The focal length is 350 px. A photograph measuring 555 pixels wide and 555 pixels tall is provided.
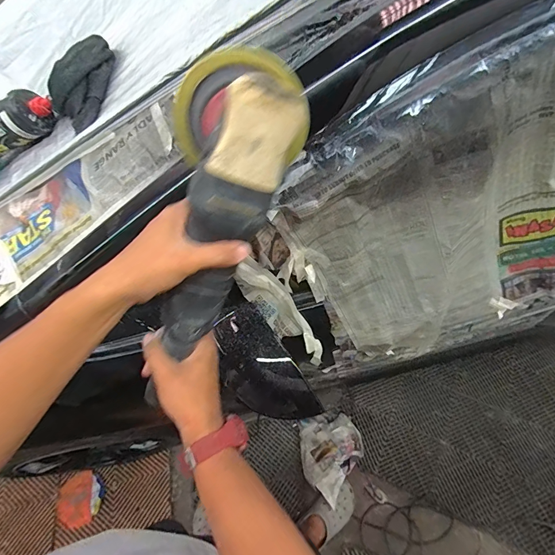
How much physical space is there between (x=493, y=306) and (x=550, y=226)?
204 millimetres

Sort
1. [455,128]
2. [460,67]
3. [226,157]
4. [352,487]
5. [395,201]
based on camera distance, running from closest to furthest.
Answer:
[226,157], [460,67], [455,128], [395,201], [352,487]

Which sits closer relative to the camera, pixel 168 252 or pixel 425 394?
pixel 168 252

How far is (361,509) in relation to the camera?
131.3 cm

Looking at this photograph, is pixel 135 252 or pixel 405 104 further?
pixel 405 104

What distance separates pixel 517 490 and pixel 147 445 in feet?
4.182

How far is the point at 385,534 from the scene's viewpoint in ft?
4.217

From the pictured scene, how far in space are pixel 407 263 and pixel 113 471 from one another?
4.505 ft

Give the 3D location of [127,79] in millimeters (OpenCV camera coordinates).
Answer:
(-251, -337, 589)

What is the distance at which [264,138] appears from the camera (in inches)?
12.44

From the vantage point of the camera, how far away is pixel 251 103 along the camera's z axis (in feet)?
0.973

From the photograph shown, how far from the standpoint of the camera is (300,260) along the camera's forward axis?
572mm

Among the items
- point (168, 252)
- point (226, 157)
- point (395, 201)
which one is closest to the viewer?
point (226, 157)

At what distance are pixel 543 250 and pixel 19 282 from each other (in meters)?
0.924

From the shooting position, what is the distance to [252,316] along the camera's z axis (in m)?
0.534

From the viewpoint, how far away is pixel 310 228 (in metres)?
0.526

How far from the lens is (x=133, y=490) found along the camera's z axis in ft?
4.615

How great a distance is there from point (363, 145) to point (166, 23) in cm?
43.0

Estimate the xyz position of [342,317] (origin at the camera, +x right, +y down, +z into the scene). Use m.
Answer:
(0.128, 0.074, 0.691)

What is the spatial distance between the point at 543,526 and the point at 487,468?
21.3 centimetres

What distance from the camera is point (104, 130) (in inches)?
22.34

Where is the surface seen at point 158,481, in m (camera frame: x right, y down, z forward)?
(-0.432, 0.743, 1.421)

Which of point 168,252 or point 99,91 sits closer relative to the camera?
point 168,252
